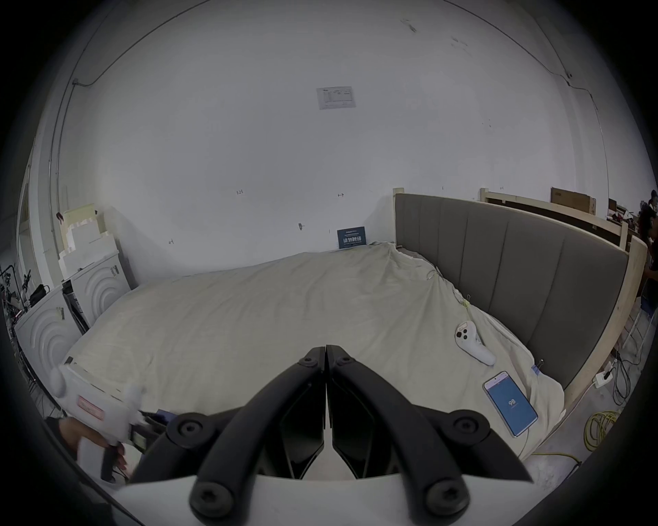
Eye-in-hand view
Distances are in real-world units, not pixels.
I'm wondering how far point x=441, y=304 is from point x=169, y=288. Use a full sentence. Taking depth into account, point x=169, y=288 and point x=441, y=304 are 140.3 cm apart.
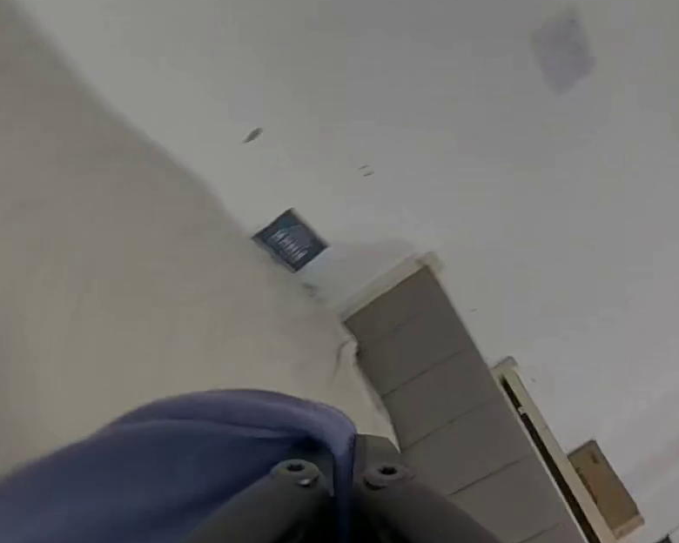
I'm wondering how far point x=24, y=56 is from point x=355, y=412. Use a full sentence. Taking depth into account, point x=355, y=412 and point x=24, y=56 are 96.6 cm apart.
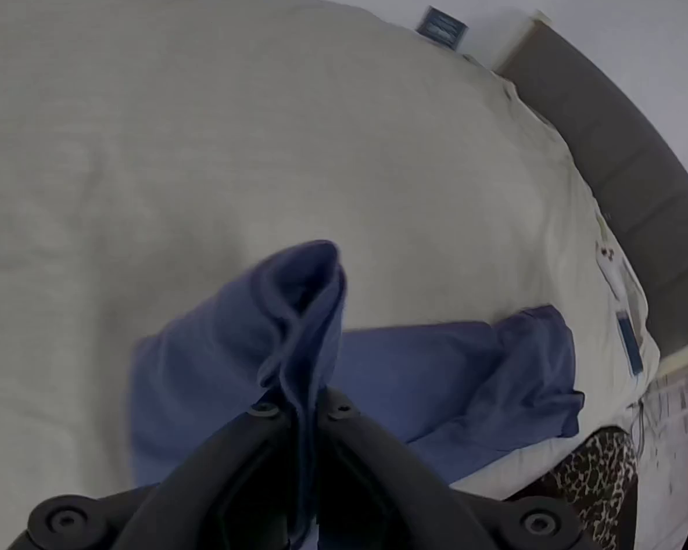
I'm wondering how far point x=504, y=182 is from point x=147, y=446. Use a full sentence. Taking depth into account, point x=147, y=446 and point x=504, y=182 are 64.5 cm apart.
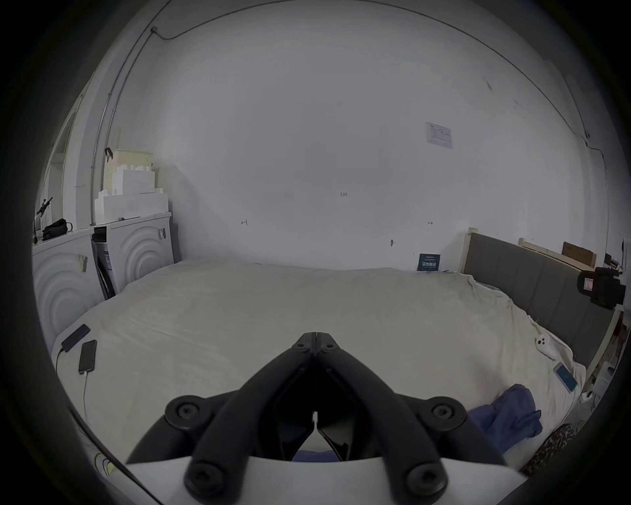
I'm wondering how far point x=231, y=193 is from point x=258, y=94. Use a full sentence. Taking depth into account, point x=258, y=94 and point x=231, y=193 are 74.2 cm apart.
